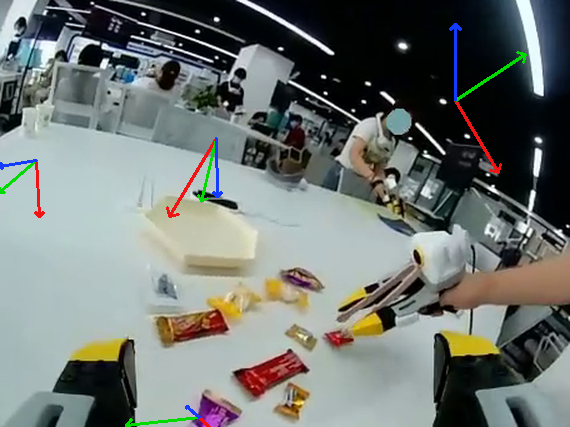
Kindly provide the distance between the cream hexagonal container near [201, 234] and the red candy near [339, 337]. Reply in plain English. The estimated distance from the red candy near [339, 337] to the cream hexagonal container near [201, 234] is 30.2 cm.
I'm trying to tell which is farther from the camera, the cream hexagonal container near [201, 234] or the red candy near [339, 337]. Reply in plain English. As for the cream hexagonal container near [201, 234] and the red candy near [339, 337], the farther away is the cream hexagonal container.
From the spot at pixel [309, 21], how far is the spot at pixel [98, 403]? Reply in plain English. The distance separating the spot at pixel [309, 21] and the spot at pixel [98, 403] is roughly 470.7 cm.
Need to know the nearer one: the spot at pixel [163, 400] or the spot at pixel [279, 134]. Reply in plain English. Of the spot at pixel [163, 400] and the spot at pixel [279, 134], the lower depth value goes to the spot at pixel [163, 400].
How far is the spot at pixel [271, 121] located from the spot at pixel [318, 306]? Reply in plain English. Taking depth into account, the spot at pixel [271, 121] and the spot at pixel [318, 306] are 400.4 cm apart.
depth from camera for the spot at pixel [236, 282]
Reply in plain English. From where the picture was taken, the spot at pixel [236, 282] is about 39.8 cm away.
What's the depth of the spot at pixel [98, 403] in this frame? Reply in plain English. The estimated depth of the spot at pixel [98, 403] from the camera is 4.7 cm.
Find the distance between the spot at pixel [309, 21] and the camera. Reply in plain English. The estimated depth of the spot at pixel [309, 21] from the camera is 348.0 cm.
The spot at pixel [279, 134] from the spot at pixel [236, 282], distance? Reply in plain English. Going straight from the spot at pixel [279, 134] to the spot at pixel [236, 282] covers 415.1 cm.
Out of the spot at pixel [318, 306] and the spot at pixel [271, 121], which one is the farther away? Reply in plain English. As for the spot at pixel [318, 306] and the spot at pixel [271, 121], the farther away is the spot at pixel [271, 121].
